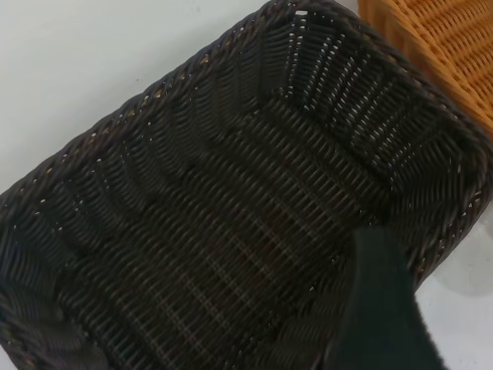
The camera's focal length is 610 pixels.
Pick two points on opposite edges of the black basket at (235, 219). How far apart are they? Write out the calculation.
True size ~ 19.6 cm
Edges: (134, 96), (324, 349)
Size in the image = sqrt((324 - 134)**2 + (349 - 96)**2) = 316 px
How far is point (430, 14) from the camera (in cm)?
60.5
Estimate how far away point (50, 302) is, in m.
0.41
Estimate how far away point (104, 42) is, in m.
0.55
